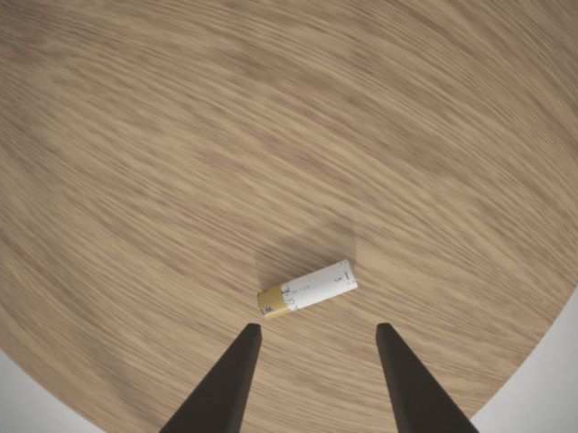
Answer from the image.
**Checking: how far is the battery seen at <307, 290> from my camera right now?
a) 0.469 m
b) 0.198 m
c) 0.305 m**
b

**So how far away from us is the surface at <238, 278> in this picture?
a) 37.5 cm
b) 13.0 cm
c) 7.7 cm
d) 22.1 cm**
d

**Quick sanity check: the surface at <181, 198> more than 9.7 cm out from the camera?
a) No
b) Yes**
b

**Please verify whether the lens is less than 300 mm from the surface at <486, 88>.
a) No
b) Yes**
b

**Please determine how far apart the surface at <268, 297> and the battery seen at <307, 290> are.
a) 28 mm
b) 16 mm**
a

